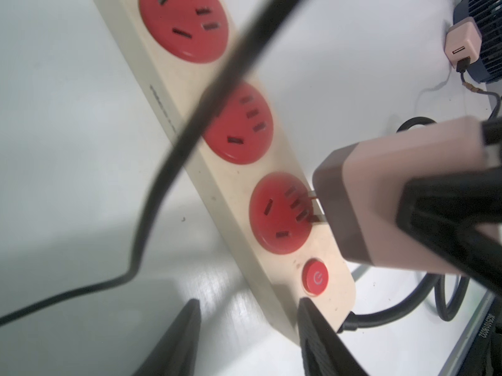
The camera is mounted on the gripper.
Query: Which half, bottom or top, does the power strip occupy after the frame is given a three-quarter turn clockwise?
Result: bottom
Query: If the power strip tows the red button at (314, 269) behind it, which way is the pair heading in the image, left or right?
Result: left
Query: If fog creeps into the image from the bottom edge, which of the red button at (314, 269) or the power strip is swallowed first?
Result: the red button
Query: If this image were a map with north pointing up, which of the red button at (314, 269) or the power strip would lie further north?
Result: the power strip
